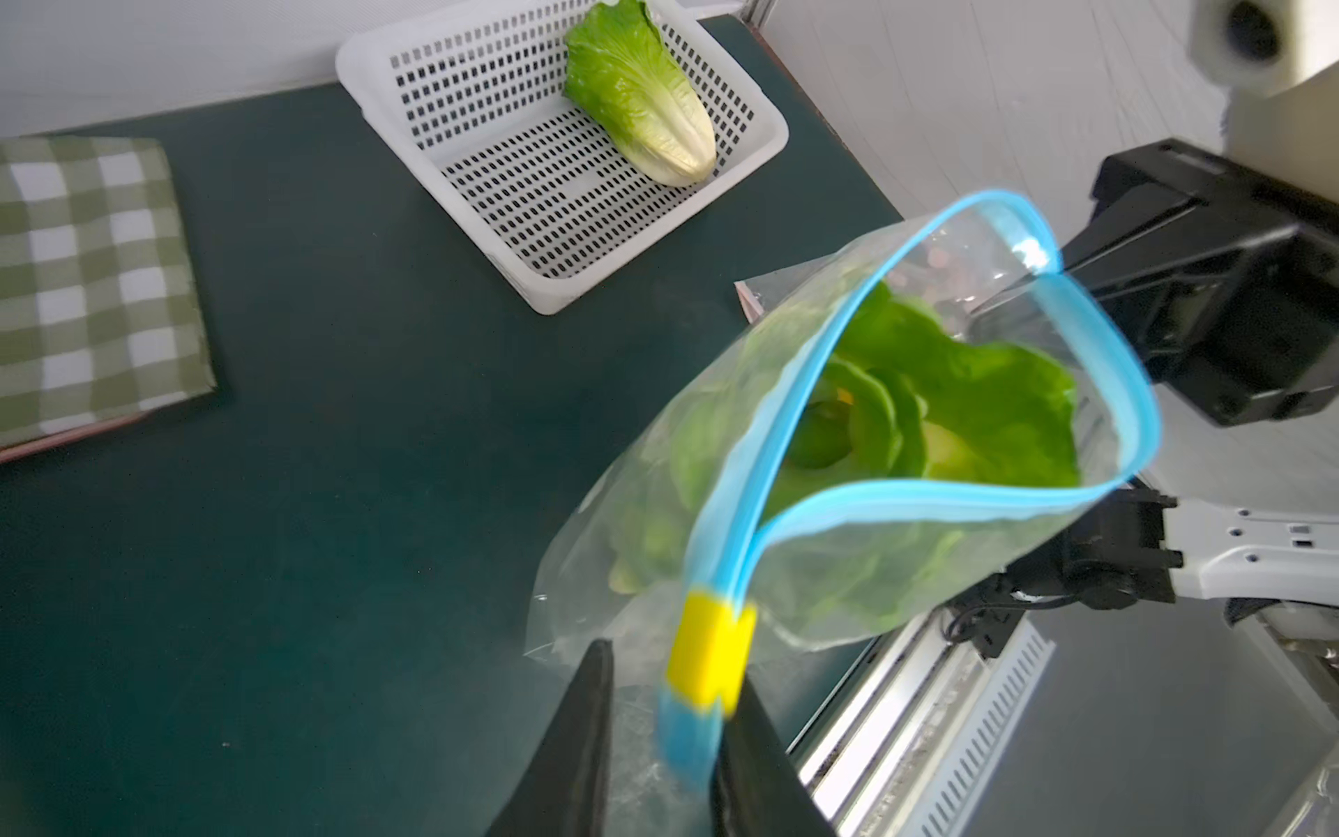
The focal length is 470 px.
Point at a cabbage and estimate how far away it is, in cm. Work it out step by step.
Pixel: (630, 85)
Edge pixels: (598, 122), (682, 72)
Size in pixels = √((682 - 598)² + (122 - 72)²) = 98 px
Actual size ≈ 9.8 cm
Distance from the camera = focal length × actual size / size in pixels = 470 × 9.8 / 98 = 47.0 cm
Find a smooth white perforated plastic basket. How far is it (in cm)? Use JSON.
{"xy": [453, 79], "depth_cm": 44.0}
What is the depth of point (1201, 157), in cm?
17.6
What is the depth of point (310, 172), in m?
0.429
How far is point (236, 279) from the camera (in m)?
0.380
